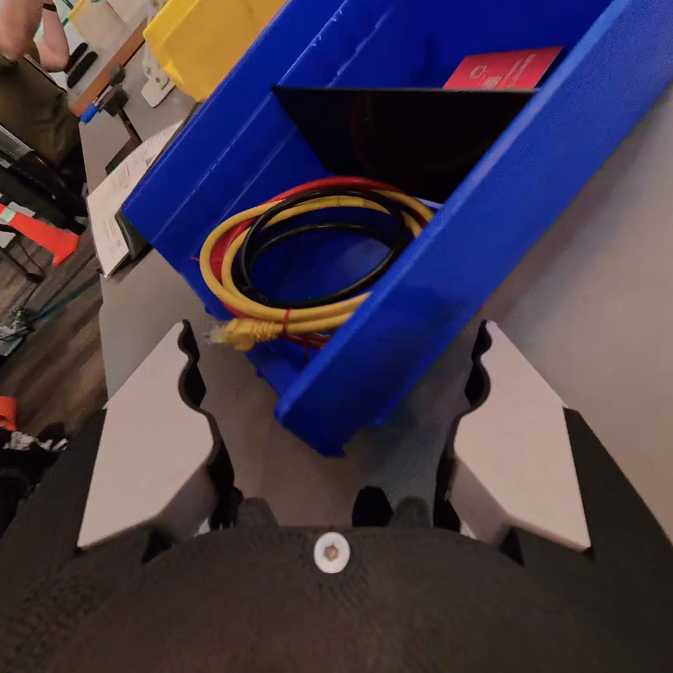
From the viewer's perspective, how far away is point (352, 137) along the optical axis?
200 millimetres

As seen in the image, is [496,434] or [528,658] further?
[496,434]

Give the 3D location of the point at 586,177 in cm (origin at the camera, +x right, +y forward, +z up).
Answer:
(12.6, 15.5, 8.0)

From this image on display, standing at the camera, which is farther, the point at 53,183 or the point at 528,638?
the point at 53,183

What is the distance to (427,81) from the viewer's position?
0.865 ft

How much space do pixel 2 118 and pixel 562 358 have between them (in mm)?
2118

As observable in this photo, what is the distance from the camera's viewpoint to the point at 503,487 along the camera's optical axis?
0.206ft

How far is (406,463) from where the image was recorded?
6.26 inches

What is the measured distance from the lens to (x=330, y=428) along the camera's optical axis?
120 millimetres

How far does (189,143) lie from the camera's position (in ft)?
0.669

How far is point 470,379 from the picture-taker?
0.344ft

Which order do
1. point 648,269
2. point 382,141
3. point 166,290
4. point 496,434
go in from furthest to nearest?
1. point 166,290
2. point 382,141
3. point 648,269
4. point 496,434

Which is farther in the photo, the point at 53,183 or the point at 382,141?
the point at 53,183

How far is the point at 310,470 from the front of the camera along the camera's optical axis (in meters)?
0.182

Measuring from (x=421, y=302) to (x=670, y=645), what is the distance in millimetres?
90

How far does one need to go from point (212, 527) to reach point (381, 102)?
0.258 metres

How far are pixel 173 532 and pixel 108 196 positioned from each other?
0.615 metres

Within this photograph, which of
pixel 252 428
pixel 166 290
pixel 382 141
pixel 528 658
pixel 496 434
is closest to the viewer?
pixel 528 658

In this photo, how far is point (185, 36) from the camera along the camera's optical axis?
45.1cm

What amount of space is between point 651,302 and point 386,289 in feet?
0.439

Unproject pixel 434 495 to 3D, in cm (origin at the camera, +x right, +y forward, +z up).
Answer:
(4.8, 14.8, -7.8)

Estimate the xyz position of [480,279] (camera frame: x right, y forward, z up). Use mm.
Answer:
(64, 136, 25)

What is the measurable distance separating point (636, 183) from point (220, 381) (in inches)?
11.40
